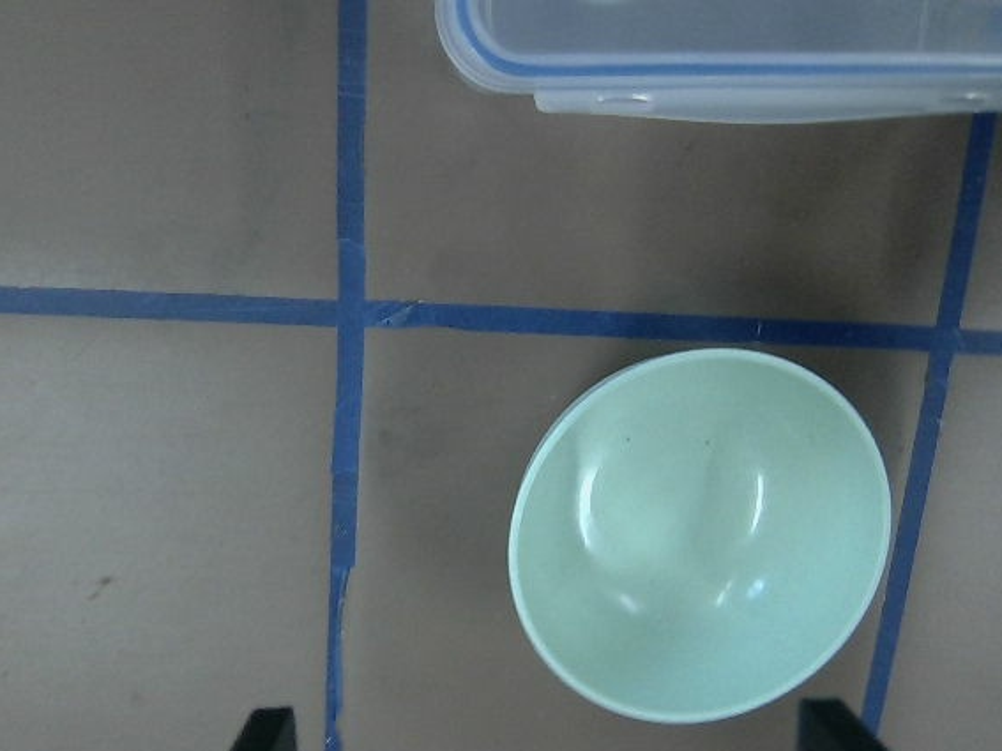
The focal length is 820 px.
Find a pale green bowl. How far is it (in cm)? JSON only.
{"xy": [698, 538], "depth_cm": 33.9}
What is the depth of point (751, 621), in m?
0.324
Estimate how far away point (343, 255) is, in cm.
30.4
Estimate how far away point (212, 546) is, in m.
0.328
